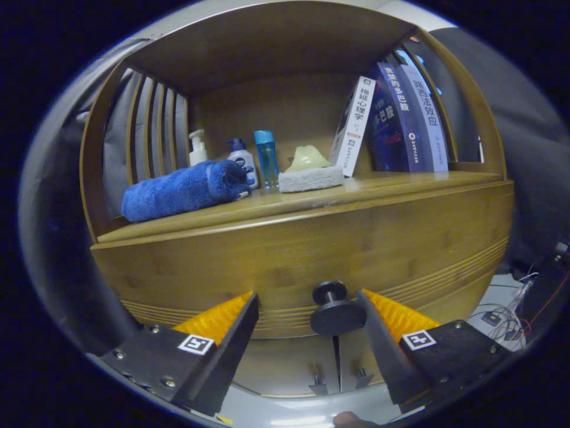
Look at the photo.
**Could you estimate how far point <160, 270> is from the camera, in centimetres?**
It's roughly 14.7 cm from the lens.

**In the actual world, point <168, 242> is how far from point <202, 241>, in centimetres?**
Around 3.5 cm, point to point.

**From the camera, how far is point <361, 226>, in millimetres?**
Somewhere near 130 mm.

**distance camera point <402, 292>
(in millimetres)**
Depth: 142 mm.

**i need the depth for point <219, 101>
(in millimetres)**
It's roughly 442 mm from the lens.

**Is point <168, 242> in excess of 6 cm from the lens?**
yes

